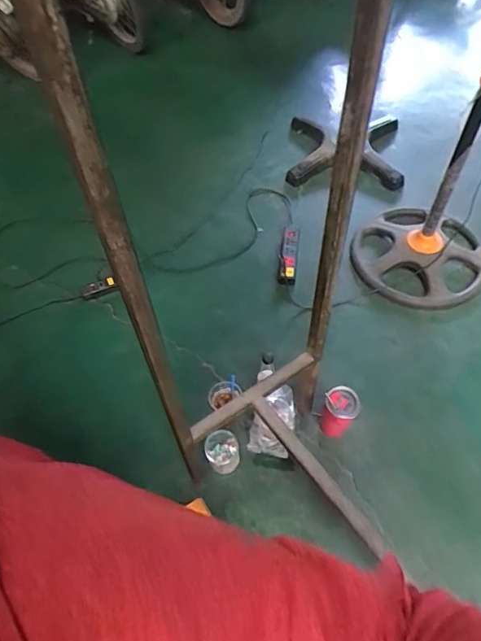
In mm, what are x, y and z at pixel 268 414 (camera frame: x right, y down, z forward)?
(62, 212, 1081)

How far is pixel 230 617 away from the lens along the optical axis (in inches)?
6.18

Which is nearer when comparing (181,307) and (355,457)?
(355,457)

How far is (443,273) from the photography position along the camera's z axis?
1745 millimetres

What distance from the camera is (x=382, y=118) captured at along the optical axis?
2235 mm

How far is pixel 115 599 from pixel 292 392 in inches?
47.69

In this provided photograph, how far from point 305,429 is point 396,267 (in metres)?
0.713

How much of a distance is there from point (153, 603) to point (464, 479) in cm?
130.8

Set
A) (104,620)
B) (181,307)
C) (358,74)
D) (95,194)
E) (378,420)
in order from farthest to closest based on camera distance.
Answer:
1. (181,307)
2. (378,420)
3. (358,74)
4. (95,194)
5. (104,620)

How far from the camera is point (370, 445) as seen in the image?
1363mm

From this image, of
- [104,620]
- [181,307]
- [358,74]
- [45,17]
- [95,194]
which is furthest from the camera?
[181,307]

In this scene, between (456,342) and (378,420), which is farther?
(456,342)

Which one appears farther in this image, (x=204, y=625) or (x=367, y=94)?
(x=367, y=94)

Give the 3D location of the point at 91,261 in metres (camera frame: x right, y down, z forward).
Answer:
(-0.507, -0.201, 1.636)

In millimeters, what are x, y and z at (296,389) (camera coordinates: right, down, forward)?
(159, 195, 1359)

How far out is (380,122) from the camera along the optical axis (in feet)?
7.380

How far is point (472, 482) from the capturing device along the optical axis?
124.5 centimetres

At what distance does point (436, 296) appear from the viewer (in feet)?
5.458

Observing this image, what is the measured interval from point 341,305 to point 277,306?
0.721 feet

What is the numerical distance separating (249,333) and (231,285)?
0.616 feet

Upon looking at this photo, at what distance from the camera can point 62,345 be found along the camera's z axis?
1.536m

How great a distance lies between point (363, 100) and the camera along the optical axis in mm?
620

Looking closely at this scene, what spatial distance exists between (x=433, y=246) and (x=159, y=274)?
95.6 cm
